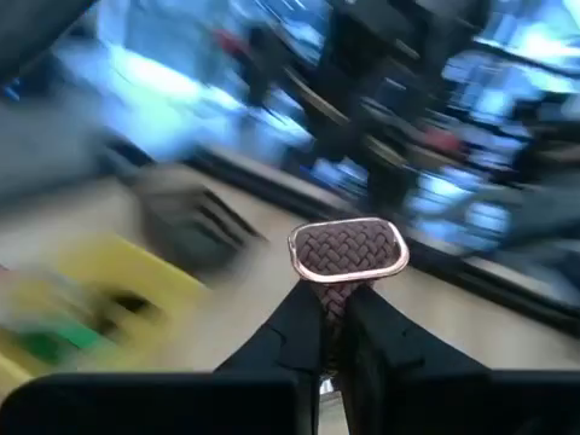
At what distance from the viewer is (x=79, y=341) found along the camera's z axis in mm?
284

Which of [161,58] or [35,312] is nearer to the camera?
[35,312]

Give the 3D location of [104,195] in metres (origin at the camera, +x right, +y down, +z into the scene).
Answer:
(-0.257, -0.031, 0.541)

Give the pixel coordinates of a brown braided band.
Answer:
[347,251]

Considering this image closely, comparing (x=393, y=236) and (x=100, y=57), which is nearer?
(x=393, y=236)

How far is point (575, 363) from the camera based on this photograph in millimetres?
562

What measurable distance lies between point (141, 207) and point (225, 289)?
0.180m

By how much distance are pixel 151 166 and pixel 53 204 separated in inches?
8.58

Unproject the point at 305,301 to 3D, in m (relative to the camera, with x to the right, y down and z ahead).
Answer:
(0.003, 0.018, 0.086)

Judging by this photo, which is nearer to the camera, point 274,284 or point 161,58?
point 274,284

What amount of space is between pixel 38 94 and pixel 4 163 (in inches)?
56.16

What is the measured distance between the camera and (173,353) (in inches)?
13.47

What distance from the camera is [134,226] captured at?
0.498 m

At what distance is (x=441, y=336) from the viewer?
50.8cm

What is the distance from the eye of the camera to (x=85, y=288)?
1.183ft

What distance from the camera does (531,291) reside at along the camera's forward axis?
63.6cm

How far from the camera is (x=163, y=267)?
13.80 inches

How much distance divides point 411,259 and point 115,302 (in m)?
0.485
